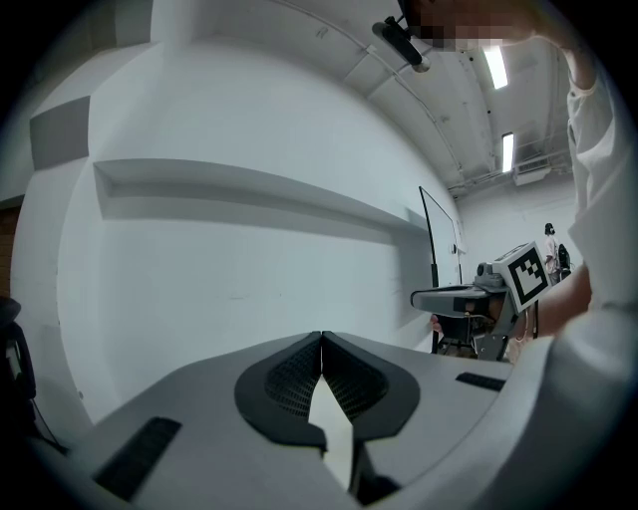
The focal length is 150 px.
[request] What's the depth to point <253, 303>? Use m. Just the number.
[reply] 0.541
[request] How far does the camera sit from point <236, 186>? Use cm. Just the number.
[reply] 53.5
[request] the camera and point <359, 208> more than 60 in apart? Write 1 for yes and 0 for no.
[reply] 0
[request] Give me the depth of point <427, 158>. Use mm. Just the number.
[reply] 2275
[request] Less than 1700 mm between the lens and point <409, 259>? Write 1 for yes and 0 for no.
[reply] 1
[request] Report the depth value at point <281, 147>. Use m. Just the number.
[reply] 0.530
